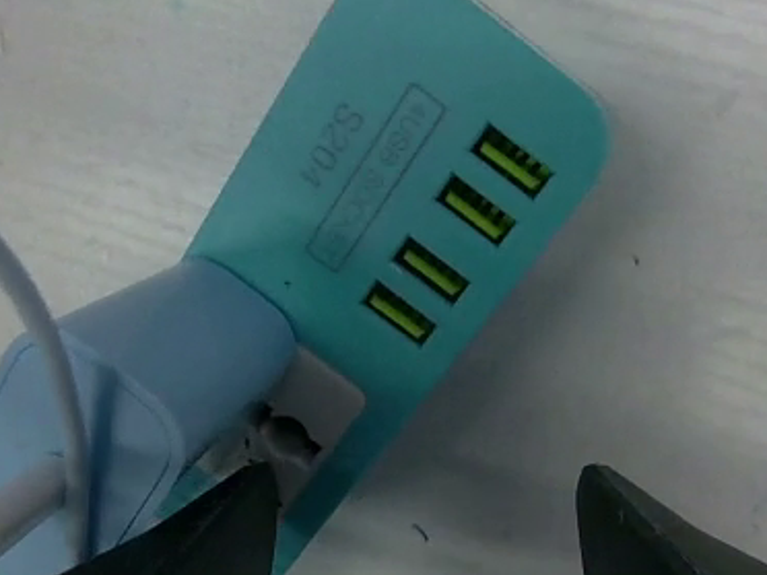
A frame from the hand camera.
How far must the end effector move forward until its tips are level with the teal plastic power strip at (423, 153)? A rough figure will do. Don't use digits. Three centimetres
